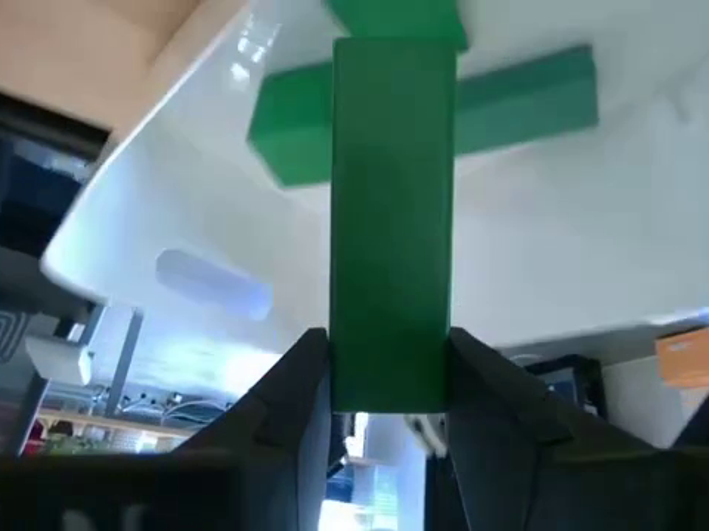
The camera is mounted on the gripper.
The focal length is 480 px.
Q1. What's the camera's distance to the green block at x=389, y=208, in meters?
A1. 0.093m

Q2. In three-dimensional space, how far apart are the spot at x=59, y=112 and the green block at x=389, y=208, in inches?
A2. 7.6in

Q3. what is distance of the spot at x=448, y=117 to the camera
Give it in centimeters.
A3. 9.2cm

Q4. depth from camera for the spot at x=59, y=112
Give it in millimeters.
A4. 211mm

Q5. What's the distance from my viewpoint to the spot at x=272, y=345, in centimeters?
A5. 22.3cm

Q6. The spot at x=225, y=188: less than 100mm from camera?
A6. no

